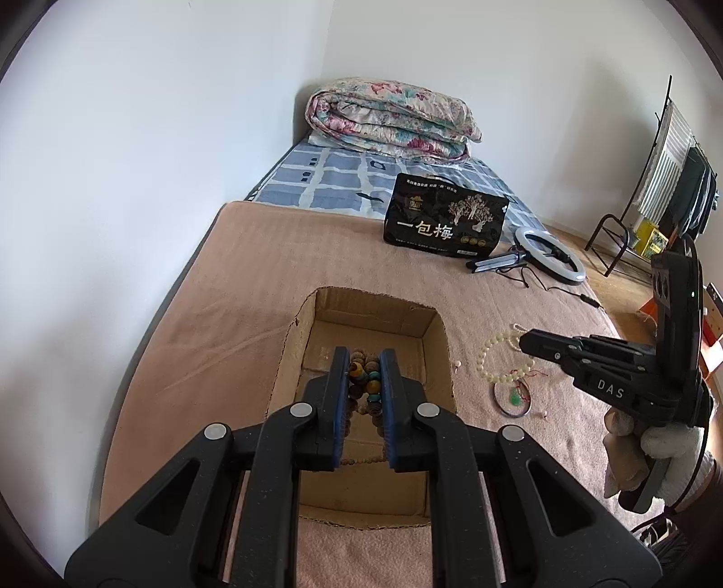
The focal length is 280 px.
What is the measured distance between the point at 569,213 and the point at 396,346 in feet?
7.05

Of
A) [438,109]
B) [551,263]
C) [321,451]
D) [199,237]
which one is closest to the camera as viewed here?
[321,451]

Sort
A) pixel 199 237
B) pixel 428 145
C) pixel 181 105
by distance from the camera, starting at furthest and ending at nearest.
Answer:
pixel 428 145 → pixel 199 237 → pixel 181 105

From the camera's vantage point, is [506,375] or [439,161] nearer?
[506,375]

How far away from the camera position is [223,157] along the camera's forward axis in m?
0.48

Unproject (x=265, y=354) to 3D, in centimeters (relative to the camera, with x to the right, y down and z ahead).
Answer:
(-12.2, 8.7, 32.8)

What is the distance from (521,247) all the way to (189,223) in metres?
0.76

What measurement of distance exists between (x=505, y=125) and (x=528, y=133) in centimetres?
17.8

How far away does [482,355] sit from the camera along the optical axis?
38.7 centimetres

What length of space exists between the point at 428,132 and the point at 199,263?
3.323ft

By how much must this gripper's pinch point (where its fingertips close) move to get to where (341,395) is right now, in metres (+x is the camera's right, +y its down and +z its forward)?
(-0.006, 0.000, -0.047)

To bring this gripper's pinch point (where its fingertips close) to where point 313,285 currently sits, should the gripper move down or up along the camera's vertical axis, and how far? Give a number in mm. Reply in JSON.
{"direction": "up", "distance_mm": 34}

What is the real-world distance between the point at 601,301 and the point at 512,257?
1202 millimetres

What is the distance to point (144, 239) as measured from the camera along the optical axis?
29.6cm

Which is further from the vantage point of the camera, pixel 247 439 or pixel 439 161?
pixel 439 161

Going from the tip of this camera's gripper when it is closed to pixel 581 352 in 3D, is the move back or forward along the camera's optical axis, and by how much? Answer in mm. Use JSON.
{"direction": "forward", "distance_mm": 26}

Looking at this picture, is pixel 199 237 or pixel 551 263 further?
pixel 551 263

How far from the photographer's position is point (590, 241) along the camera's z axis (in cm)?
159.2

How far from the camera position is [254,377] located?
30.2 centimetres

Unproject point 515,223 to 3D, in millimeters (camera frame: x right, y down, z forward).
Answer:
(521, -211, 835)

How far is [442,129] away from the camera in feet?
3.29

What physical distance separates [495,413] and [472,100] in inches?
64.15

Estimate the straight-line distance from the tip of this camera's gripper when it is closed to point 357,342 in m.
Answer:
0.24

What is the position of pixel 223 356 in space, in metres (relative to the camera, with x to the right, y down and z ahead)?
(-0.175, 0.089, 0.312)

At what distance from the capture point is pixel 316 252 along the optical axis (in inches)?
19.65

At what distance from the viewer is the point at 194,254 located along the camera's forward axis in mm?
448

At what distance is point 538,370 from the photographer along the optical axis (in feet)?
1.24
